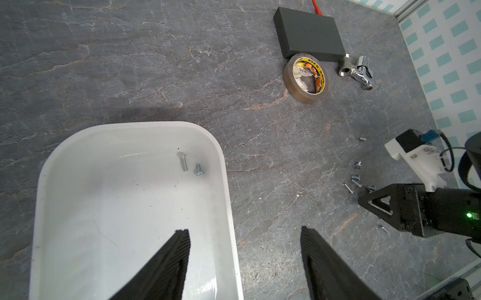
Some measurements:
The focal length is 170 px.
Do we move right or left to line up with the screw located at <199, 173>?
left

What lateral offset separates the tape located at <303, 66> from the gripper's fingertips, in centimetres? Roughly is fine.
right by 13 centimetres

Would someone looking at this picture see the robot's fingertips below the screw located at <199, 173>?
yes

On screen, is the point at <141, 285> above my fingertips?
no

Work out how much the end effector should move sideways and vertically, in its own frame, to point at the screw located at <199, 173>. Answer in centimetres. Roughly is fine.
left by 6 centimetres / down by 5 centimetres

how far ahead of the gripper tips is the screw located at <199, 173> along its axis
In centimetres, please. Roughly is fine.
14 centimetres

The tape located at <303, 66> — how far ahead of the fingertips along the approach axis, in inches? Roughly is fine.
13 inches

